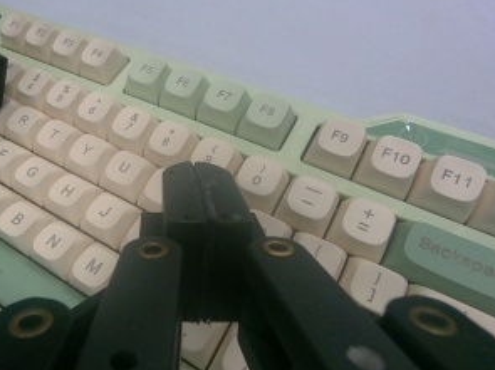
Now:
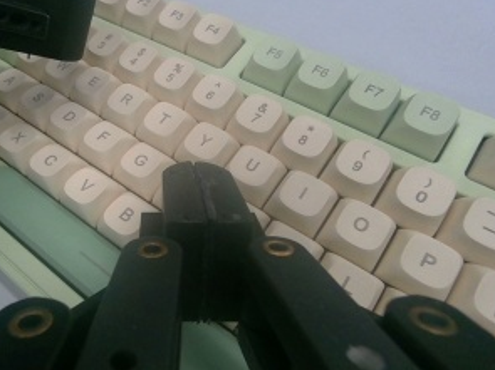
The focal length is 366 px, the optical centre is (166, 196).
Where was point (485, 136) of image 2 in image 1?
[318, 125]
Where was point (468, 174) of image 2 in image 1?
[303, 159]
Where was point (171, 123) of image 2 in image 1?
[61, 136]
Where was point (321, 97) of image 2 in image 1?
[187, 104]
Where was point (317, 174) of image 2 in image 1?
hidden
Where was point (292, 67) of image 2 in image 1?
[161, 80]
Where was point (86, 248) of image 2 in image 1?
out of view
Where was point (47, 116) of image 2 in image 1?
out of view
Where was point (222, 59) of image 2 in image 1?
[109, 79]
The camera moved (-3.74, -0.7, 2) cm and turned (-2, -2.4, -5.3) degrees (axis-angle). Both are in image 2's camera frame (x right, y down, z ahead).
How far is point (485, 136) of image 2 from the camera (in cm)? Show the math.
Same point in image 1: (318, 125)
Lens distortion: small
Corrected for the turn = (318, 125) rotated by (2, 2.4, 5.3) degrees = (344, 126)
Parallax in x = 344 − 485 = -141 px
Pixels from centre = 344 − 166 = 178 px
Depth = (focal length × move right − pixels from centre × move ahead) / parallax = (366 × (-3.74) − 178 × 2) / (-141) = (-1368.84 − 356) / (-141) = -1724.84 / (-141) = 12.2 cm
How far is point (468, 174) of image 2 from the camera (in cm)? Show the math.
Same point in image 1: (303, 159)
Lens distortion: small
Corrected for the turn = (303, 159) rotated by (2, 2.4, 5.3) degrees = (325, 159)
Parallax in x = 325 − 468 = -143 px
Pixels from centre = 325 − 166 = 159 px
Depth = (focal length × move right − pixels from centre × move ahead) / parallax = (366 × (-3.74) − 159 × 2) / (-143) = (-1368.84 − 318) / (-143) = -1686.84 / (-143) = 11.8 cm
